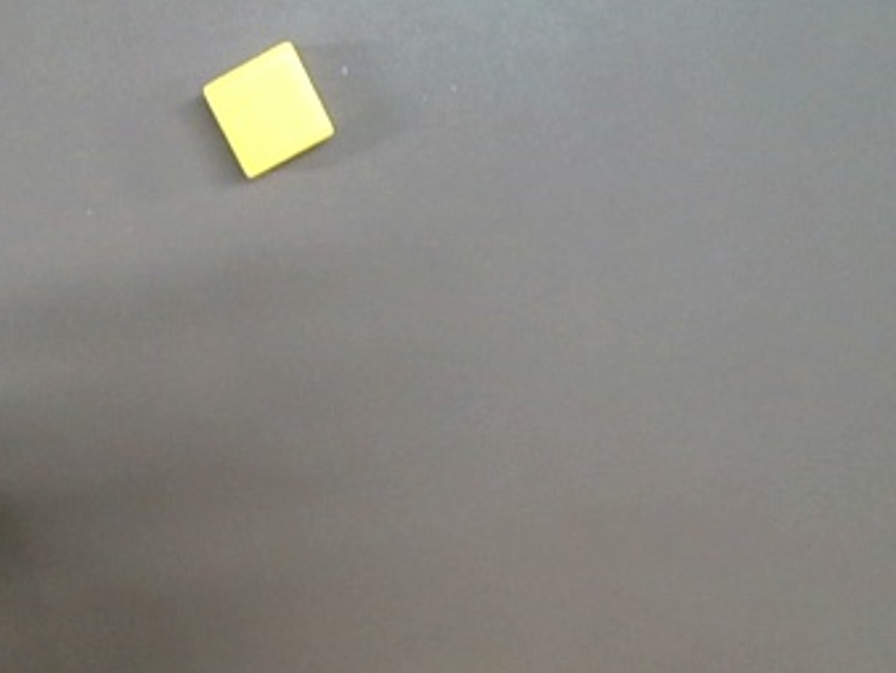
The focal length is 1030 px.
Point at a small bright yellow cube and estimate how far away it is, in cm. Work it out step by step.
Position in the image: (269, 109)
Endpoints: (246, 64), (292, 157)
Size in the image = sqrt((292 - 246)^2 + (157 - 64)^2) = 104 px
Real size: about 5.0 cm
Distance = focal length * real size / size in the image = 1030 * 5.0 / 104 = 49.5 cm
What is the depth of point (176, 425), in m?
0.61
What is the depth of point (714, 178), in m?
0.56
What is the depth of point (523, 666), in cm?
65.7
